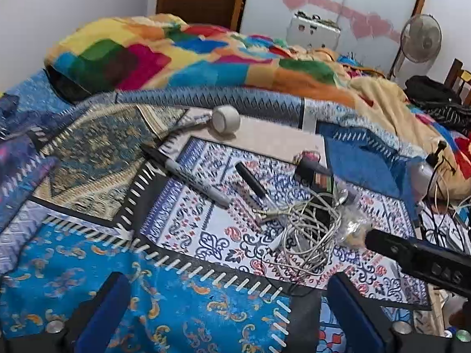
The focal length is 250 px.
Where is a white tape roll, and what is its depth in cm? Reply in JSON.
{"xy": [225, 118], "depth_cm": 30.3}
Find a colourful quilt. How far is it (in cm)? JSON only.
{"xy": [207, 53], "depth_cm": 55.7}
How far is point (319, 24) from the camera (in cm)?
126.5
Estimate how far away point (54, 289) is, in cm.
15.7
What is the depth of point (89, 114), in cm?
34.0
